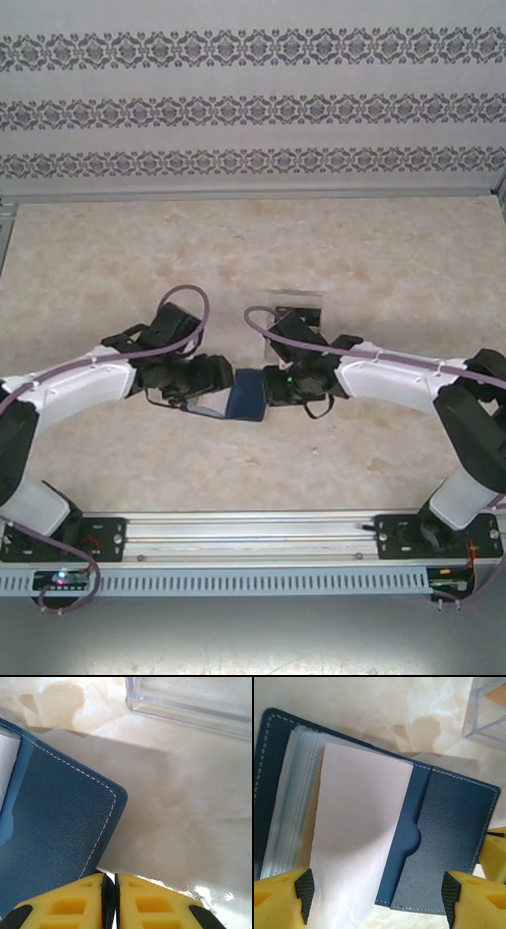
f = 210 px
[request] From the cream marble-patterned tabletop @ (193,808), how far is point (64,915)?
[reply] 7.2 centimeters
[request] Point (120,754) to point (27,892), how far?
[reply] 8.6 centimeters
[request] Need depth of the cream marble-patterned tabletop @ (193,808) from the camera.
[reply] 10.1 centimeters
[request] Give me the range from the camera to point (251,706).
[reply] 9.0 centimeters
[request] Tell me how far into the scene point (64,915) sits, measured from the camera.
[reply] 5.7 centimeters
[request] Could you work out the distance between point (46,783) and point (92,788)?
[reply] 2.7 centimeters
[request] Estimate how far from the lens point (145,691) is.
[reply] 9.8 centimeters
